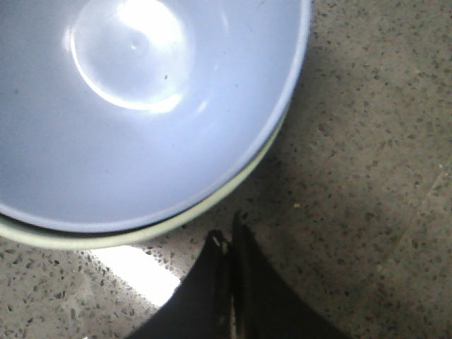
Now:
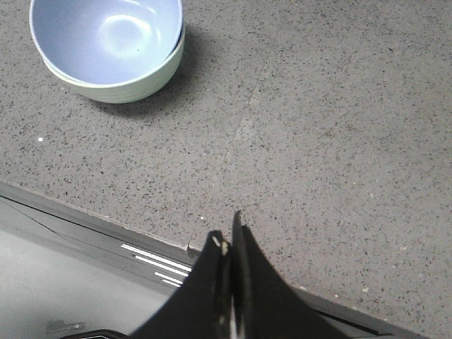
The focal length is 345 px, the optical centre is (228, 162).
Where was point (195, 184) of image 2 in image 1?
out of view
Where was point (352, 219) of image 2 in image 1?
out of view
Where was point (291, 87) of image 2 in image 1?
out of view
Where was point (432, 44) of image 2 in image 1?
out of view
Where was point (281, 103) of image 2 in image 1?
out of view
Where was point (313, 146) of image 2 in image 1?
out of view
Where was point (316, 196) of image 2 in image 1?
out of view
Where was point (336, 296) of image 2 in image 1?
out of view
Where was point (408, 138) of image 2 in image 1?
out of view
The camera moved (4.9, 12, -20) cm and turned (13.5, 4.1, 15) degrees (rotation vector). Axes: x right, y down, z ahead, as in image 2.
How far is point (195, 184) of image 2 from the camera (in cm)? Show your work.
Match in image 1: out of view, so can't triangulate
Depth: about 30.1 cm
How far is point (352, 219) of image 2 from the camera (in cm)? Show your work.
Match in image 1: out of view, so can't triangulate
Depth: about 27.9 cm
